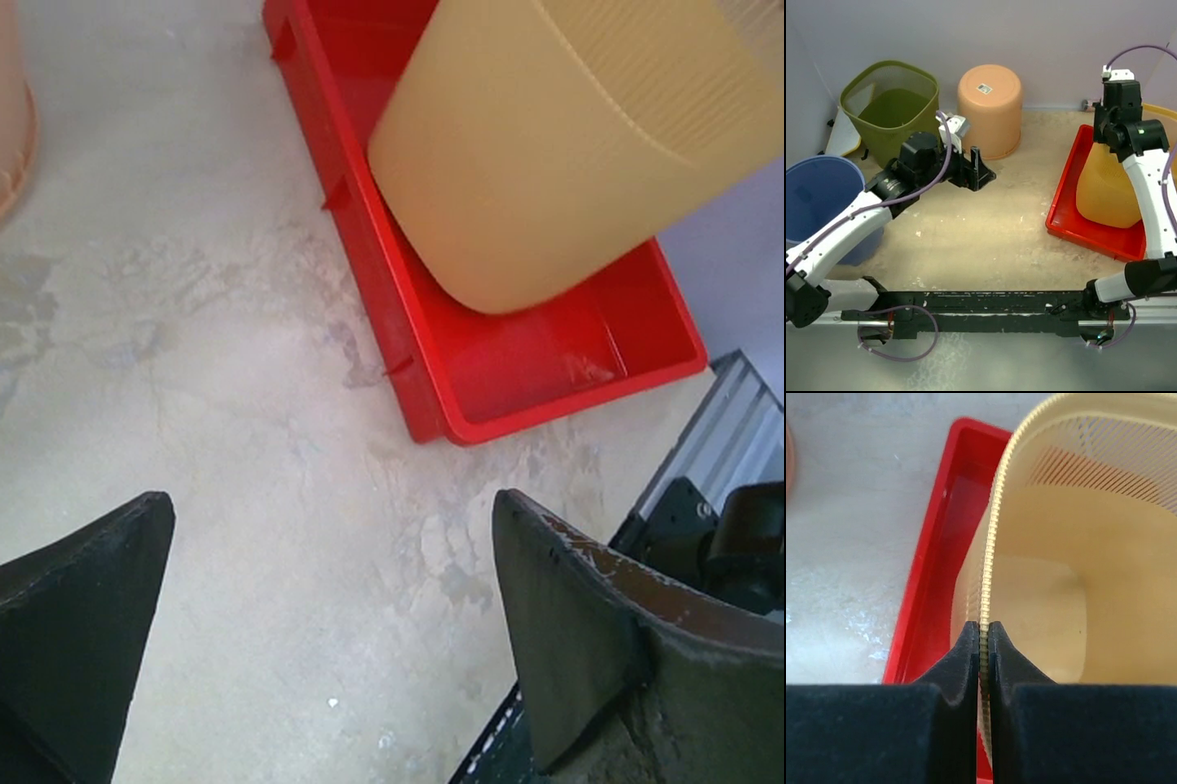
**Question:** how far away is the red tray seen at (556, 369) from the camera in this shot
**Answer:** 581 mm

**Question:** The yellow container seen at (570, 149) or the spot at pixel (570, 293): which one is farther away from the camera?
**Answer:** the spot at pixel (570, 293)

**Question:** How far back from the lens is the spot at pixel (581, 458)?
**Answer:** 570 mm

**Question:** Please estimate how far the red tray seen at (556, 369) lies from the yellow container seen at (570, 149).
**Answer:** 239 mm

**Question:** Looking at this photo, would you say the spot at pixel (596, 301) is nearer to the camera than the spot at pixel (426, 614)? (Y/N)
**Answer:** N

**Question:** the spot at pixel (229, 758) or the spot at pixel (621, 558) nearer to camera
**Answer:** the spot at pixel (621, 558)

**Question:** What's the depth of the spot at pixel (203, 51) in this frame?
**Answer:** 512 mm

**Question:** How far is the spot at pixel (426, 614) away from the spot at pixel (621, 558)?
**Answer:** 375 mm

